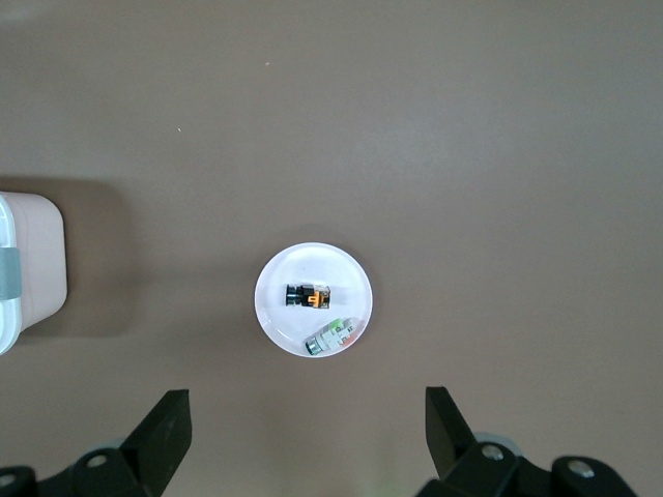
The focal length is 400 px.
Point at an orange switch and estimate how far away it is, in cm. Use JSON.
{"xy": [310, 296], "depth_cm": 62.5}
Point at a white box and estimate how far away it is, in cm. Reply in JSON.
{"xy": [30, 260], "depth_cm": 54.3}
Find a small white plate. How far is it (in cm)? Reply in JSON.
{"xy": [341, 271], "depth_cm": 63.6}
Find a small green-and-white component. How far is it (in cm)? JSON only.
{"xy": [333, 335], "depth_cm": 61.5}
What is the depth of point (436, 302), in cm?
64.1
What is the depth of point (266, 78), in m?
0.603
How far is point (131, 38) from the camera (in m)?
0.600
